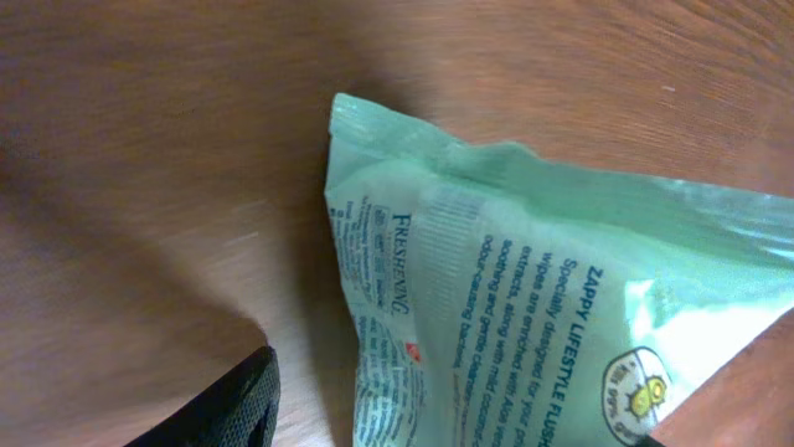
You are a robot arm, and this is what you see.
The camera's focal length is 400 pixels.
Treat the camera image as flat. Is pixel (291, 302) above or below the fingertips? Above.
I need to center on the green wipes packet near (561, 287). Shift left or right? Right.
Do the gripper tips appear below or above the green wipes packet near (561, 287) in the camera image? Below.
